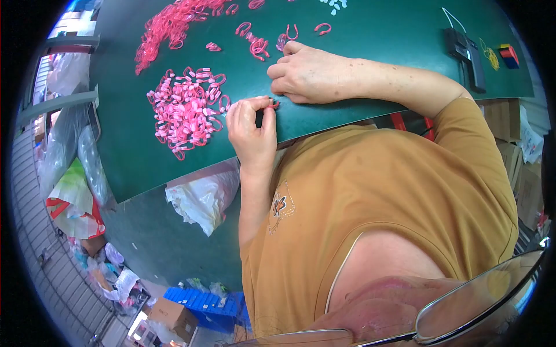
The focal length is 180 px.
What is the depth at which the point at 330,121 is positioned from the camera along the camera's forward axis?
1.001 ft

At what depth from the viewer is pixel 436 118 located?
198 mm

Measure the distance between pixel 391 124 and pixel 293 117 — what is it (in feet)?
3.008

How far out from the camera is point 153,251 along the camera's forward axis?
194.1 cm

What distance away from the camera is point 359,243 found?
0.164 metres

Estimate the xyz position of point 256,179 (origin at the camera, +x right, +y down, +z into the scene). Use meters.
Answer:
(-0.049, 0.007, 0.305)

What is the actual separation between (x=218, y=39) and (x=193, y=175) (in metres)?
0.694

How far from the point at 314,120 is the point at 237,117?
0.137 m

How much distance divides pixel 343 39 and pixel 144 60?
479mm

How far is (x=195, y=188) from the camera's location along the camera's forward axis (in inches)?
31.70

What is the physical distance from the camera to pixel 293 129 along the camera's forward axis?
1.057 feet

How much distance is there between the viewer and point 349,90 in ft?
0.685

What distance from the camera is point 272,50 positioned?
27.5 cm

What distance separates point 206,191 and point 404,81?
2.848ft

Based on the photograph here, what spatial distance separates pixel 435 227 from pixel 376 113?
24.3 cm

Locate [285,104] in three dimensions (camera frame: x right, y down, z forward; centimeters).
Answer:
(0.1, -13.1, 30.9)

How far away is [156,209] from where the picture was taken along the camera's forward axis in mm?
1539

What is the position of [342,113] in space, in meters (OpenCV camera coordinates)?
(0.105, -0.115, 0.301)
